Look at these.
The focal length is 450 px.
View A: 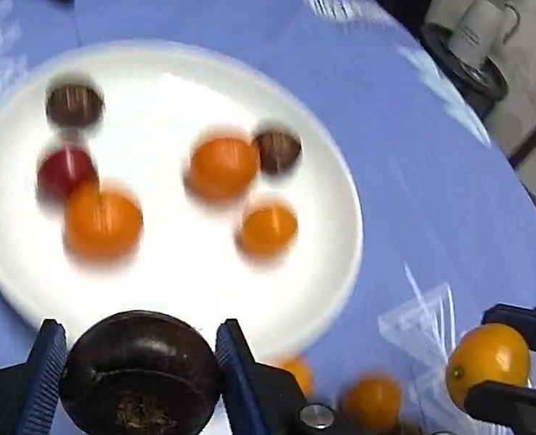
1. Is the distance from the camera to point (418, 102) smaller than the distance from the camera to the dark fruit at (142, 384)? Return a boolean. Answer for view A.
False
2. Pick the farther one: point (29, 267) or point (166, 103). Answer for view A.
Point (166, 103)
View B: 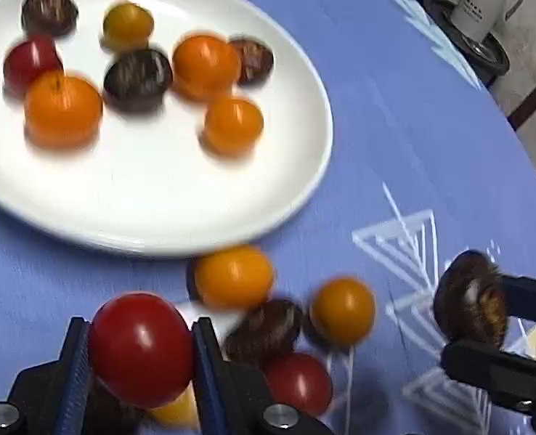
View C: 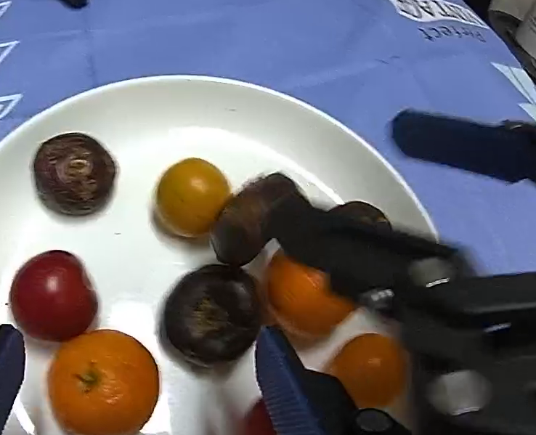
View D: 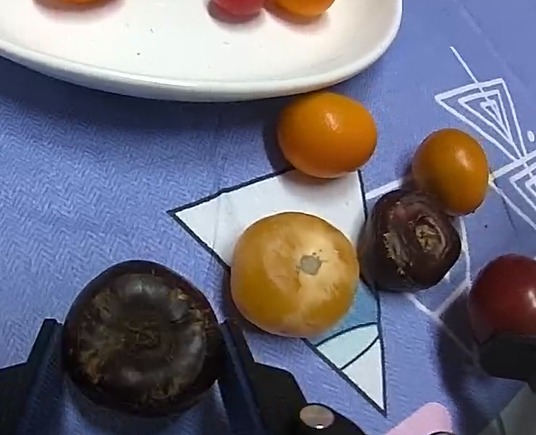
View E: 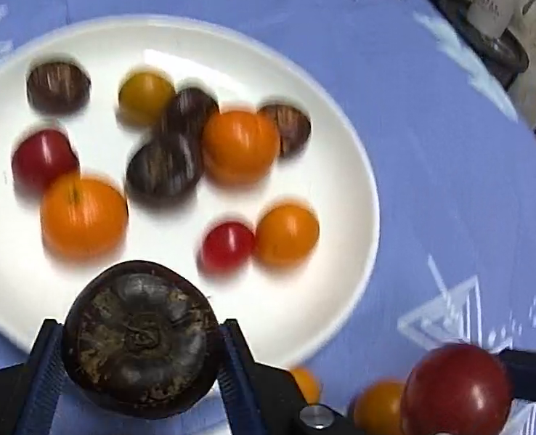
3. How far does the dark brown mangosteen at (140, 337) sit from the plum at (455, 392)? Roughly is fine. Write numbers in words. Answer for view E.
Four inches
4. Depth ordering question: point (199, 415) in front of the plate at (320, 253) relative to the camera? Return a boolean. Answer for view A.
True
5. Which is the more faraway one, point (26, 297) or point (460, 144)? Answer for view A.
Point (460, 144)
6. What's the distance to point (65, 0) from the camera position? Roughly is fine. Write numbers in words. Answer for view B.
Eleven inches
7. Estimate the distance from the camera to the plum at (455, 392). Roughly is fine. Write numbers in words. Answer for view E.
Five inches
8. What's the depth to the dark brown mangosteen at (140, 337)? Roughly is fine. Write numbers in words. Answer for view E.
Four inches
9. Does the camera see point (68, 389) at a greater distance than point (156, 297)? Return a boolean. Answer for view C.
False
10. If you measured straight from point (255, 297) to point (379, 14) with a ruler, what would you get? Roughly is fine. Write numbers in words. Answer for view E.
Fourteen inches
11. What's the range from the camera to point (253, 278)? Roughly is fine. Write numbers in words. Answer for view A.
Eleven inches
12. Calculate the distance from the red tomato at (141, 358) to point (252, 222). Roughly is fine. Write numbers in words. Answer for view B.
Five inches
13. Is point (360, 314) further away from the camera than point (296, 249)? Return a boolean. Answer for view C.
True
